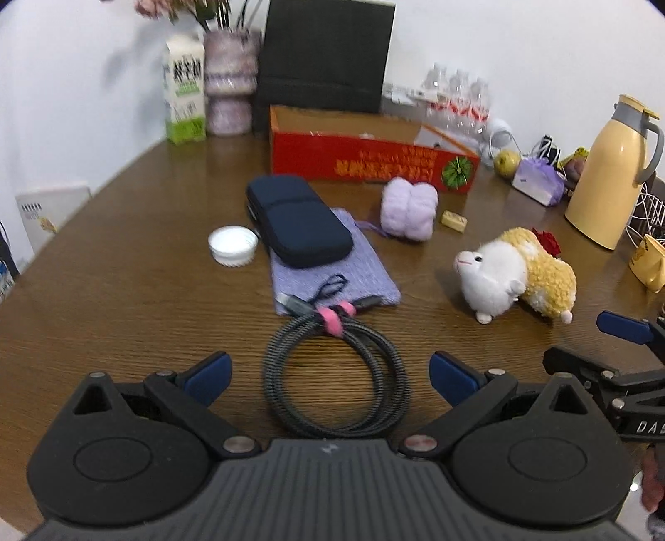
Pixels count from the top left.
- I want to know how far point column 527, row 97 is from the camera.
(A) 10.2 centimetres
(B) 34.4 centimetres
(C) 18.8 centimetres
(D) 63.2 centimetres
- (D) 63.2 centimetres
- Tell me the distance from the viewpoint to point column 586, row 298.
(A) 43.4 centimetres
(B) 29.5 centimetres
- (B) 29.5 centimetres
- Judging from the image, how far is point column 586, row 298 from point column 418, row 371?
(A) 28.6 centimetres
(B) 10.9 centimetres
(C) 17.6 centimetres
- (A) 28.6 centimetres
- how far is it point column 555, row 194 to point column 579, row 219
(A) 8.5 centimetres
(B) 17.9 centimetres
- (A) 8.5 centimetres
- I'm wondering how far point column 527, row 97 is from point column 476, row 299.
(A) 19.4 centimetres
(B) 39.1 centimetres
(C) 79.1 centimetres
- (C) 79.1 centimetres
